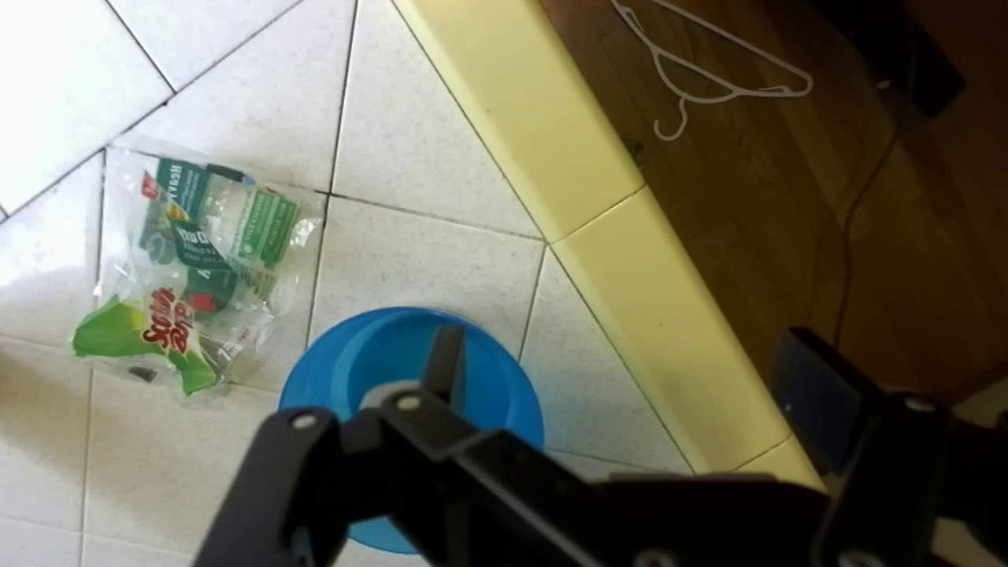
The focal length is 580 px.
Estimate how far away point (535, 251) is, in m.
0.287
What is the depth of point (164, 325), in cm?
27.1
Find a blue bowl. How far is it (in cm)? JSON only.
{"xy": [368, 353], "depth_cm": 29.6}
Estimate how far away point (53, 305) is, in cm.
29.7
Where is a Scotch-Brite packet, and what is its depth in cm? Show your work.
Location: (208, 229)
Opposite edges: (178, 375), (217, 165)
Size in pixels = √((217 − 178)² + (375 − 165)²) = 214 px
True size ≈ 10.3 cm
Depth = focal length × true size / size in pixels = 580 × 10.3 / 214 = 27.9 cm
